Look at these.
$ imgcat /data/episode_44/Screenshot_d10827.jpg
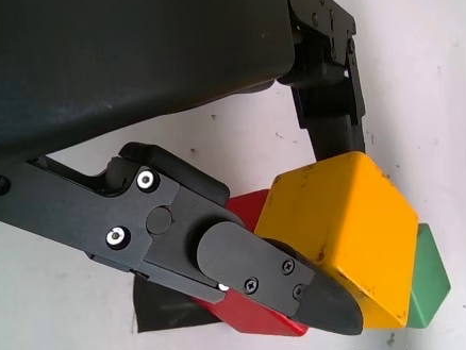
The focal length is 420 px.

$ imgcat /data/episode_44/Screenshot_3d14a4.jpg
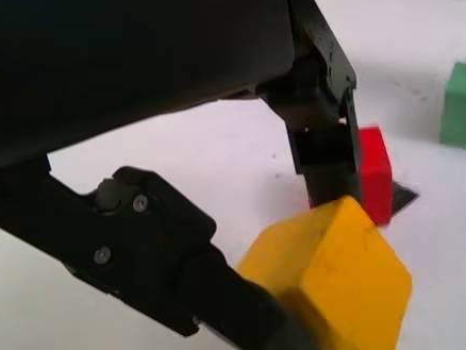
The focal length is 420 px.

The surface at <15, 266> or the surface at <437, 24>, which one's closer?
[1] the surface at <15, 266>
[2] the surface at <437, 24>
1
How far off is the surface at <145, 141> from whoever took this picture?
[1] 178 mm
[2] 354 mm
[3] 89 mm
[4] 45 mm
2
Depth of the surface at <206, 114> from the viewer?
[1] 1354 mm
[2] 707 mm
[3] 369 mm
3
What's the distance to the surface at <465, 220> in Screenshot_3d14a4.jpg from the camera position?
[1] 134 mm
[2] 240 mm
2
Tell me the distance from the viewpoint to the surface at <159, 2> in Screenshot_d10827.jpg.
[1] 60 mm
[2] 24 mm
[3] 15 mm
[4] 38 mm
1
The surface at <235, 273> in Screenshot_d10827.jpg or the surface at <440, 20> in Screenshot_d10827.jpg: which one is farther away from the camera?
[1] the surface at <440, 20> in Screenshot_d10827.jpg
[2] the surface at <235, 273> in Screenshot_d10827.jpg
1
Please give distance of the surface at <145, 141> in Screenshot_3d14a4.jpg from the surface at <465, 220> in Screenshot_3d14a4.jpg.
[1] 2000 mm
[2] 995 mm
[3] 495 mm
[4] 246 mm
4
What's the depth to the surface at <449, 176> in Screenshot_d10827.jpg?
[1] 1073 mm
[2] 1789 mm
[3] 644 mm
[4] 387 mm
4
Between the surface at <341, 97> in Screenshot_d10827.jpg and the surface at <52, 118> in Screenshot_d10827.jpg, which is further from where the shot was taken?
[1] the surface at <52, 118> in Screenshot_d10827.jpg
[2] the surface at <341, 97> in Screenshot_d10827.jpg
2
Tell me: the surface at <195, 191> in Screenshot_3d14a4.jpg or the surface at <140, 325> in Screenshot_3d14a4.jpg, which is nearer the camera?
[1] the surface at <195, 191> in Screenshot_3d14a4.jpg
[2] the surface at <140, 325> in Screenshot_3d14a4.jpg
2
